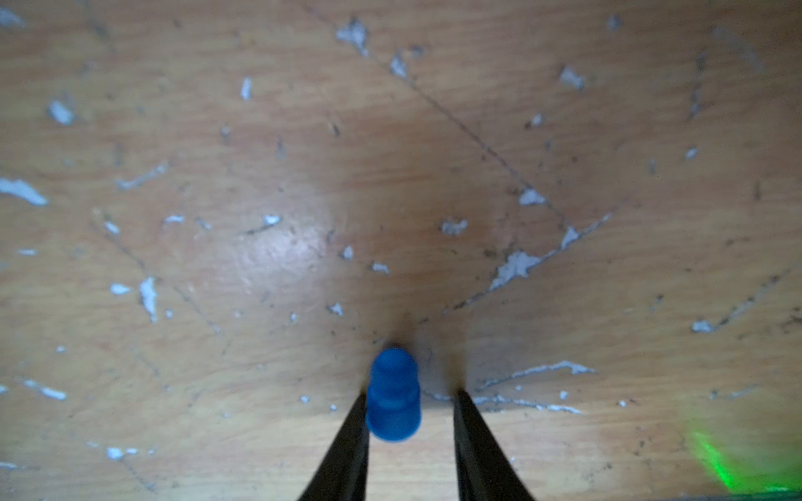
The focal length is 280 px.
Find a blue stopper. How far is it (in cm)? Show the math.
Location: (394, 388)
Endpoints: (367, 394), (420, 394)
Size in pixels = 420 − 367 = 53 px
Actual size ≈ 1.4 cm
Depth = focal length × actual size / size in pixels = 280 × 1.4 / 53 = 7.4 cm
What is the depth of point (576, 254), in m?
0.070
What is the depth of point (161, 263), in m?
0.071
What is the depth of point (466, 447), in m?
0.076
